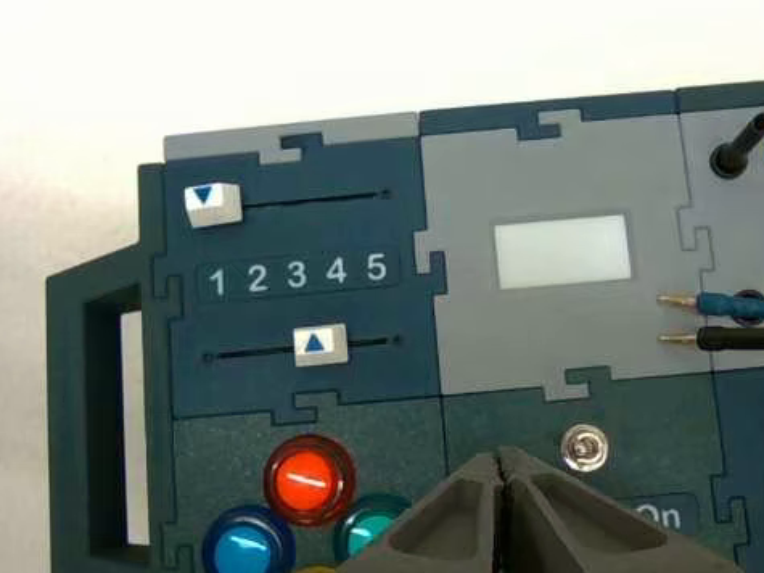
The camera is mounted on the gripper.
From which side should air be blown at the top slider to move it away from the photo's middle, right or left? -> right
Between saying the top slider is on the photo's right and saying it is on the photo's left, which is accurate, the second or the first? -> the second
